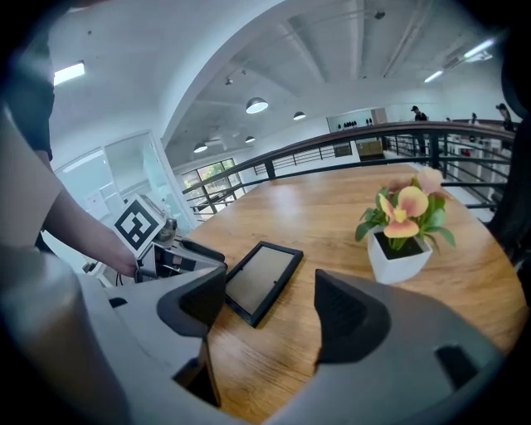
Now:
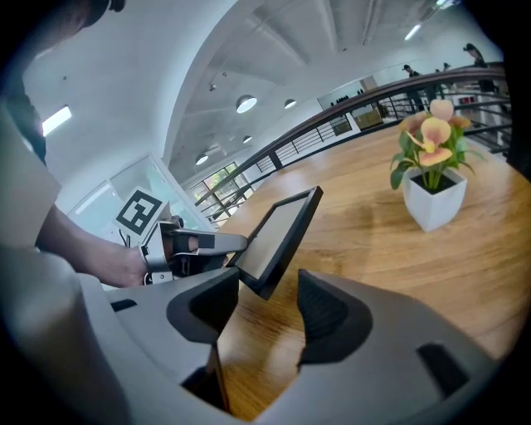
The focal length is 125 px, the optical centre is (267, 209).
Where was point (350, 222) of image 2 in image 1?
[314, 255]
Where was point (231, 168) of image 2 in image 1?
[228, 164]
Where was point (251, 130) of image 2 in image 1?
[256, 132]
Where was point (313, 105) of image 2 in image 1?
[320, 122]
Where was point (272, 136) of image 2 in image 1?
[275, 143]
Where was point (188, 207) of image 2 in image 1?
[175, 192]
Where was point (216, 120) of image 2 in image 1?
[224, 114]
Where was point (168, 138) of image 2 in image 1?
[172, 120]
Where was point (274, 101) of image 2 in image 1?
[284, 110]
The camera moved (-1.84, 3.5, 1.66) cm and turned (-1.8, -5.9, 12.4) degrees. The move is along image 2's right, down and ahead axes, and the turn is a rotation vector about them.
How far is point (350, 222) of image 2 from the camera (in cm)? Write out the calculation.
Match in image 1: (314, 255)
Lens distortion: too large to triangulate
Depth by eye ≈ 19.9 cm
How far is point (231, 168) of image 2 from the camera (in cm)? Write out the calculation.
Match in image 1: (228, 164)
Lens distortion: small
Corrected for the turn = (228, 164) rotated by (1.8, 5.9, -12.4) degrees = (232, 169)
Parallax in x = 232 - 231 = 1 px, too small to triangulate
Depth by eye ≈ 571.5 cm
